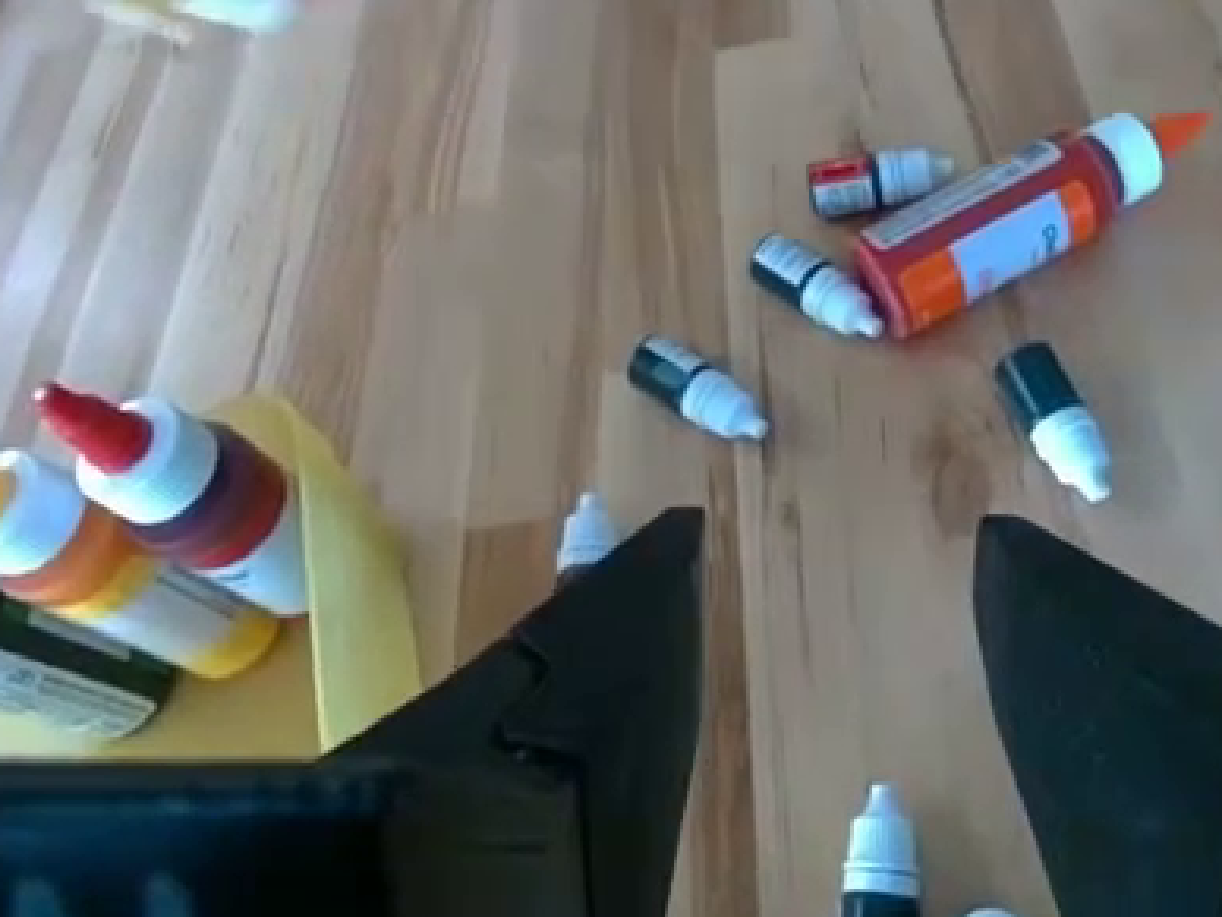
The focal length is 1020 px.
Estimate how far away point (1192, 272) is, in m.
0.32
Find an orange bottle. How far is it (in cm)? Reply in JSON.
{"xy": [48, 540], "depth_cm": 24.4}
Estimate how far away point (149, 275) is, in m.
0.41
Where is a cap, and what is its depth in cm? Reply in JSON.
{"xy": [99, 426], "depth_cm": 23.0}
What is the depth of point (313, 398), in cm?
36.5
